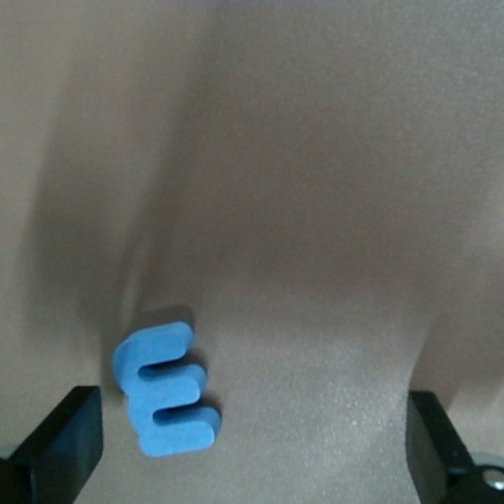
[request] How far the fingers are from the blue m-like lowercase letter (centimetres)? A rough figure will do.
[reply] 3
